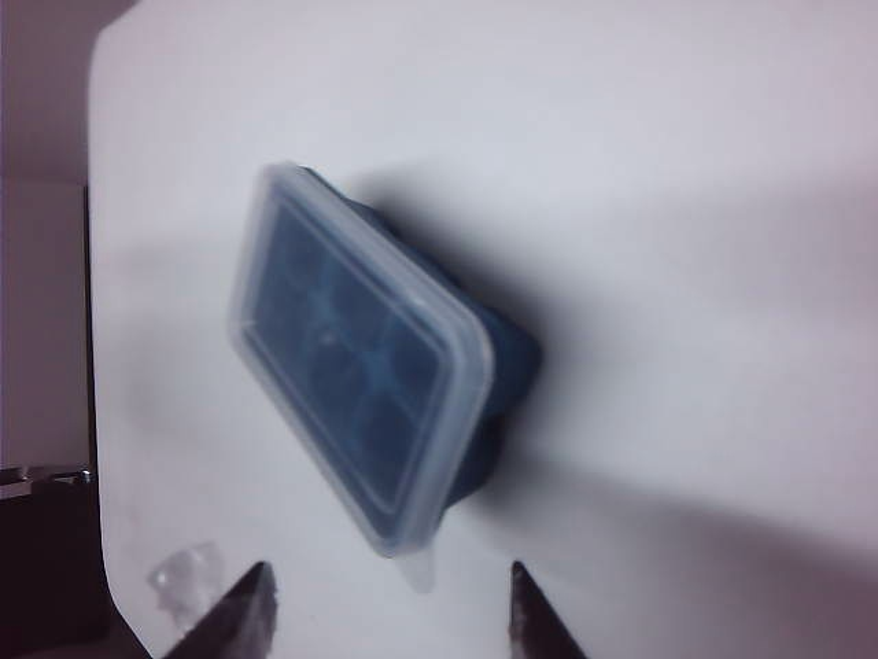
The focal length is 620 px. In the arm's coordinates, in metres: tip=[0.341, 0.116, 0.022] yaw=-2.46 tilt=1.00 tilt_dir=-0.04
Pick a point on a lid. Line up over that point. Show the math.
Lid: pixel (371, 356)
Spot straight below the gripper: (658, 502)
Gap right in the image ≈ -0.066 m
Gap up in the image ≈ 0.032 m
Image right, in the arm's axes = (cos(yaw), sin(yaw)) = (cos(-2.46), sin(-2.46)) = (-0.777, -0.630)
Image up, in the arm's axes = (-sin(yaw), cos(yaw)) = (0.630, -0.777)
Move = gap right * image right + gap up * image up = -0.066 * (-0.777, -0.630) + 0.032 * (0.630, -0.777) = (0.071, 0.017) m
New position = tip + move = (0.341, 0.116) + (0.071, 0.017) = (0.412, 0.133) m
Distance to move = sqrt(0.071^2 + 0.017^2) = 0.073 m
Lined up before moving (within 0.02 m)? 0.073 >= 0.02, so no
